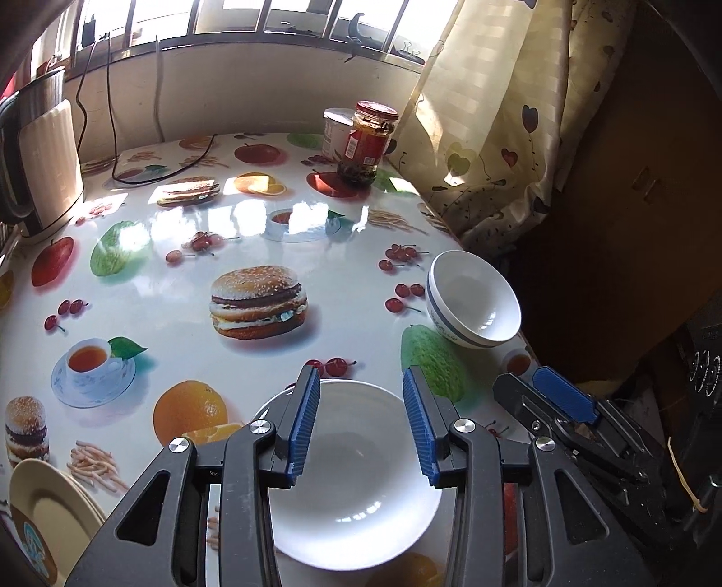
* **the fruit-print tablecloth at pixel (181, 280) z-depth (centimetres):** 24
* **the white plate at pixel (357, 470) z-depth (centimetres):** 16
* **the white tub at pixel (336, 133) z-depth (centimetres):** 41
